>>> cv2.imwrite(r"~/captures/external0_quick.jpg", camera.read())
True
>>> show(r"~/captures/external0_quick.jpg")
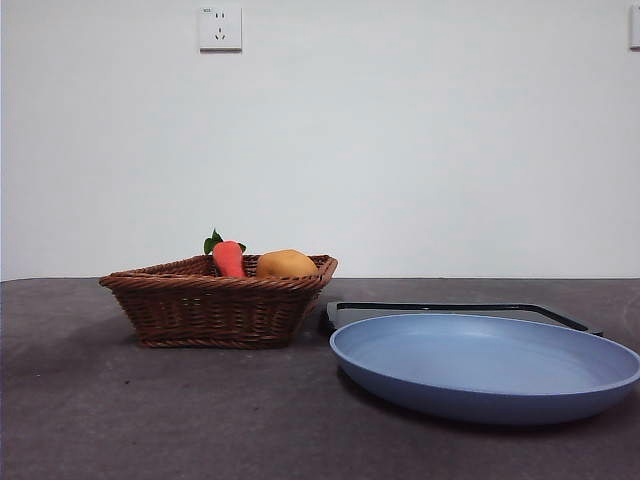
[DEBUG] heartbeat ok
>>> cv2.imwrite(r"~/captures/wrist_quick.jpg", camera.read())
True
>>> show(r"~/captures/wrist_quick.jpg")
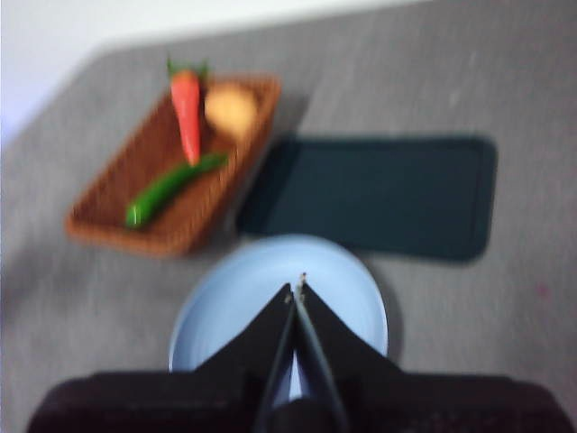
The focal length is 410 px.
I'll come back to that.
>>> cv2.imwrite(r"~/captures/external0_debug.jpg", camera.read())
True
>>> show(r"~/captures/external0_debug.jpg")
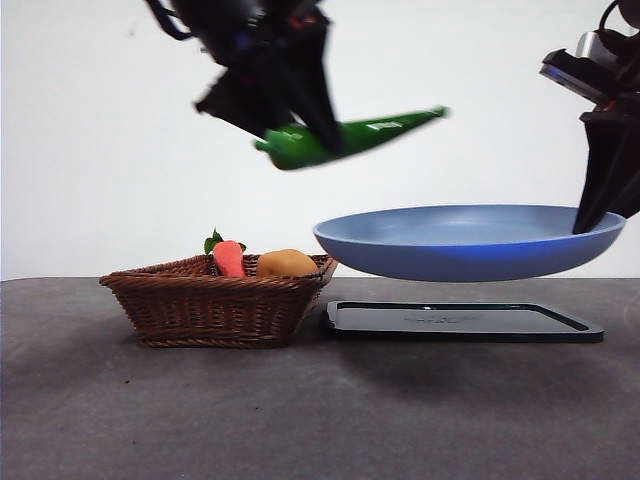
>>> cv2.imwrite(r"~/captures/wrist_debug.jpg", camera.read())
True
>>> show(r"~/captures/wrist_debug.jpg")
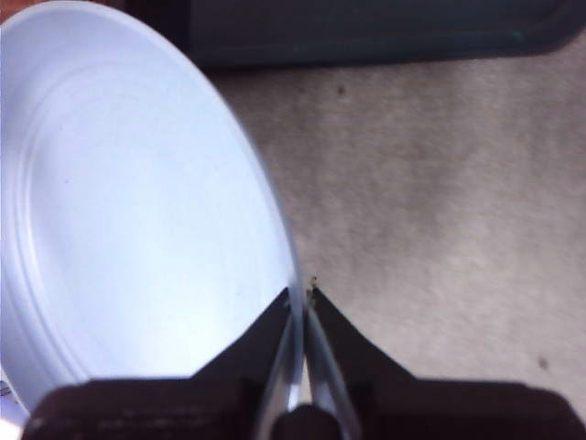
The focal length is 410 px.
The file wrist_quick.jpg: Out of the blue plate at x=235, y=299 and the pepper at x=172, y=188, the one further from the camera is the pepper.
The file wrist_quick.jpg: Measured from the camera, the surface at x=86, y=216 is 49.5 cm away.
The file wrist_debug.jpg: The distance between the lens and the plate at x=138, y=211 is 17.2 cm.
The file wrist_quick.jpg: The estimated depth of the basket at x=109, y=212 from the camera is 51.8 cm.
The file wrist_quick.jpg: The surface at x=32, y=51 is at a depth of 103.7 cm.
